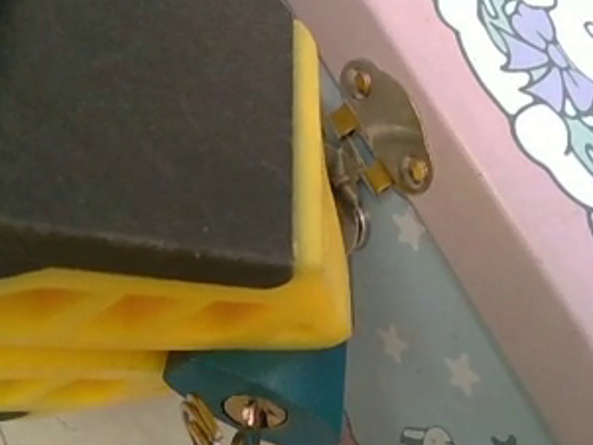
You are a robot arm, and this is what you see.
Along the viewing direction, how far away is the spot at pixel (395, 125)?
About 12.1 cm
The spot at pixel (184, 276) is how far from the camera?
About 6.0 cm
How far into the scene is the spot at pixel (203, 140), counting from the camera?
About 6.1 cm
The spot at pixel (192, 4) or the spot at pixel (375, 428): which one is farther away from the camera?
The spot at pixel (375, 428)
